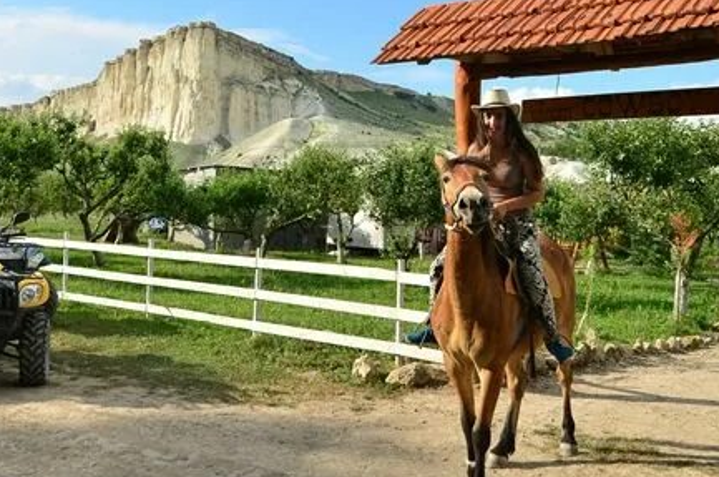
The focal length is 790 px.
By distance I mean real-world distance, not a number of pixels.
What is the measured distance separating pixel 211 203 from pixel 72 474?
88.6ft

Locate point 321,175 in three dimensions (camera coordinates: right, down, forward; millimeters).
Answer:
(-1485, -2468, 30231)

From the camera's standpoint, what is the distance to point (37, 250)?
9.25 m

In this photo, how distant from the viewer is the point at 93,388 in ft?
25.3

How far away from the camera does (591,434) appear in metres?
6.93

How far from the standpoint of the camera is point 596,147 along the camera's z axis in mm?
18558

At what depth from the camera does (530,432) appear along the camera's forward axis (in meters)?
6.88

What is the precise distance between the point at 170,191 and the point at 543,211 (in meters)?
14.7

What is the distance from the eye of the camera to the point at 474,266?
15.5 ft

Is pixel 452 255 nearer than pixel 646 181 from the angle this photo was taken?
Yes

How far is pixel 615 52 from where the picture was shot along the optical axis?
713 centimetres

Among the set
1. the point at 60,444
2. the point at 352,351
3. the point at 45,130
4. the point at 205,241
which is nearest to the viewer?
the point at 60,444

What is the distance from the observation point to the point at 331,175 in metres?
30.4

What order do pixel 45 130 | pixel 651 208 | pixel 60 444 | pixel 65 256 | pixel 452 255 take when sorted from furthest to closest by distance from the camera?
pixel 45 130 > pixel 651 208 > pixel 65 256 > pixel 60 444 > pixel 452 255

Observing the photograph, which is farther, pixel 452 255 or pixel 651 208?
pixel 651 208

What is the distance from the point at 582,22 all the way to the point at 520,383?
3128mm

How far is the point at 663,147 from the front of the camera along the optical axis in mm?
17475

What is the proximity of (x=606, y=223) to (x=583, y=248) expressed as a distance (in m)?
7.96

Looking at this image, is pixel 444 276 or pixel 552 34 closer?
pixel 444 276

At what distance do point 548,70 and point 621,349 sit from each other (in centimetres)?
464

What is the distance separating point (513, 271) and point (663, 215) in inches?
510

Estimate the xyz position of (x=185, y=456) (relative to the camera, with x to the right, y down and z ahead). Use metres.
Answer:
(-1.26, 1.55, 5.79)

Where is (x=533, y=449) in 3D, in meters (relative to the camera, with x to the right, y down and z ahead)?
(1.36, 1.64, 6.43)
